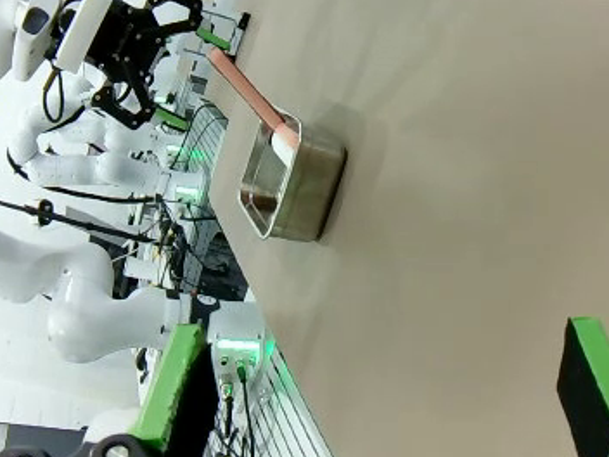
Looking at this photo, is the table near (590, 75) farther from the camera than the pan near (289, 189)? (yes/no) No
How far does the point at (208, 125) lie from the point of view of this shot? I'd say 107.8 inches.
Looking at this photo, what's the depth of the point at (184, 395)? The point at (184, 395) sits about 4.5 inches away.
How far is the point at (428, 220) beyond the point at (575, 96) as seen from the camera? Approximately 4.9 inches.
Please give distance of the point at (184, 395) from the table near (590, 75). They're about 11.9 inches apart.
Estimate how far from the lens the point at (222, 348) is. Looks like 44.0 inches.
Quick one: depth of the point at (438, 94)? The point at (438, 94) sits about 19.0 inches away.
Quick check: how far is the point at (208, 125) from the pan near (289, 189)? About 87.0 inches.
